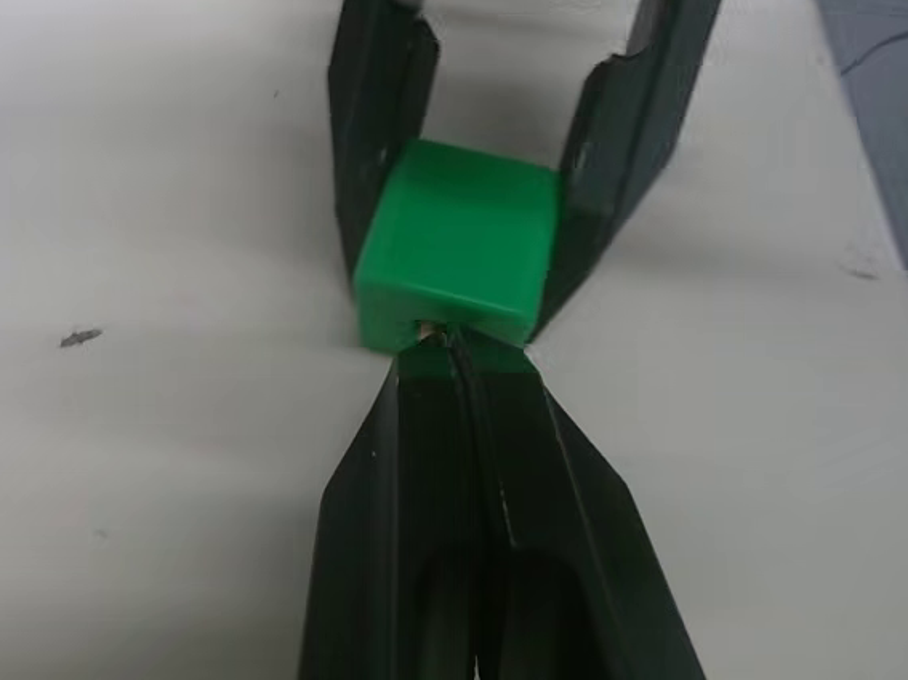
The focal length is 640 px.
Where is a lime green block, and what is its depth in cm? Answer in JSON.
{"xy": [457, 247], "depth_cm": 9.7}
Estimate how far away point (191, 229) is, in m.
0.129
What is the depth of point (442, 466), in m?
0.063
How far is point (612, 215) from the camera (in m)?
0.099
